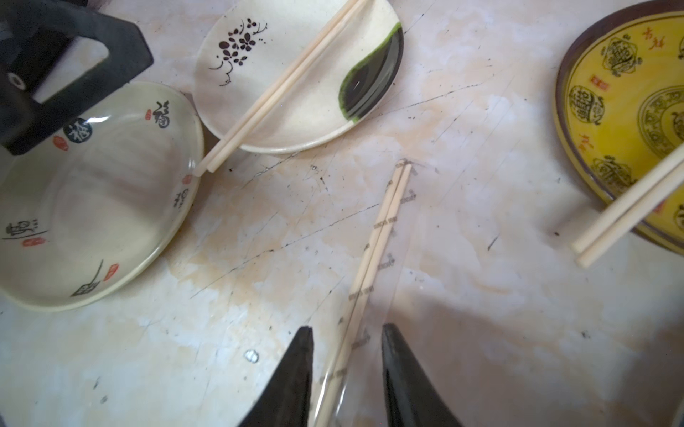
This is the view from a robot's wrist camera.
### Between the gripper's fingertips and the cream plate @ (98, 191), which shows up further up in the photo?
the cream plate @ (98, 191)

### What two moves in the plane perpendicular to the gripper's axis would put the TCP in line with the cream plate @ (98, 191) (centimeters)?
18.0 cm to the left, then 2.1 cm up

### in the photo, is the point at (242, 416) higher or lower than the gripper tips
lower

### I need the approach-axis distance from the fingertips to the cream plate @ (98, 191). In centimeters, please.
9.7 cm

